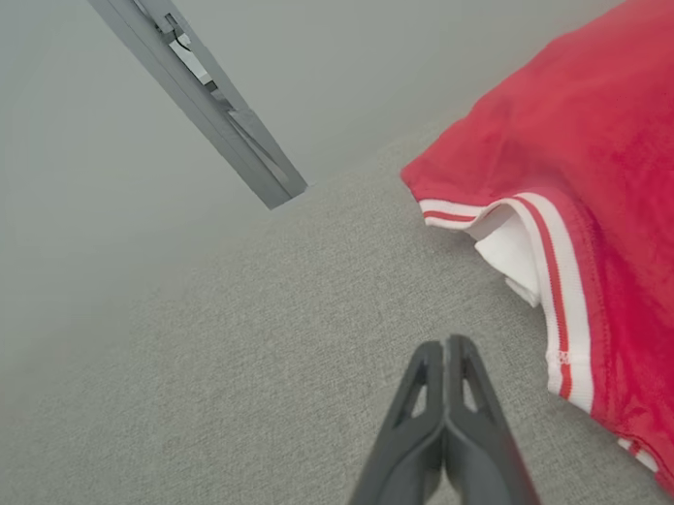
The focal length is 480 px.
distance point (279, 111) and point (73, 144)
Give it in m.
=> Around 0.257 metres.
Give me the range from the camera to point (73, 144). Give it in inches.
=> The camera is 27.1 inches from point (73, 144).
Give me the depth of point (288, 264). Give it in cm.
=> I'd estimate 34.1 centimetres.
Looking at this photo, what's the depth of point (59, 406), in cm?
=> 37.7 centimetres, roughly.
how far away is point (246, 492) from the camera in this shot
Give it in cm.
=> It's about 21.7 centimetres away.
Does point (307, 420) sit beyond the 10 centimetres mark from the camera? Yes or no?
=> yes
